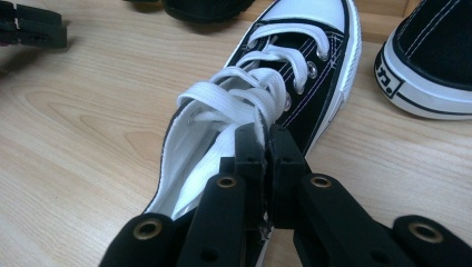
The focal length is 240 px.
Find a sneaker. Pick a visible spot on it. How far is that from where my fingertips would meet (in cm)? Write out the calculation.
Where the fingertips would meet: at (254, 147), depth: about 11.2 cm
Sneaker: at (200, 11), depth: about 21.2 cm
Ahead = object depth - fingertip depth = 21.2 - 11.2 = 10.0 cm
Right of the fingertips: about -3.9 cm
Down from the fingertips: about -11.3 cm
Total distance = sqrt(ahead^2 + right^2 + down^2) = sqrt(10.0^2 + (-3.9)^2 + (-11.3)^2) = 15.6 cm
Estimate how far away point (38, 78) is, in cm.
26.9
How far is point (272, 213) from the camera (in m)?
0.08
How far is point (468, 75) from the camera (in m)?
0.12
